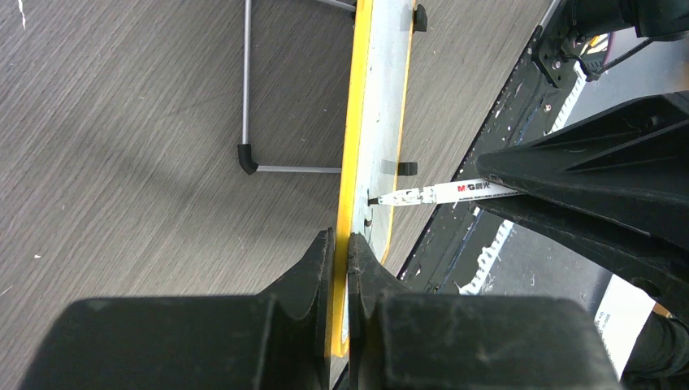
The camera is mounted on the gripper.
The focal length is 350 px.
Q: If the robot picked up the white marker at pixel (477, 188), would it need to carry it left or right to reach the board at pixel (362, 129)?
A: left
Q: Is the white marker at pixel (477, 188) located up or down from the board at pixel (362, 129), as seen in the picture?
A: down
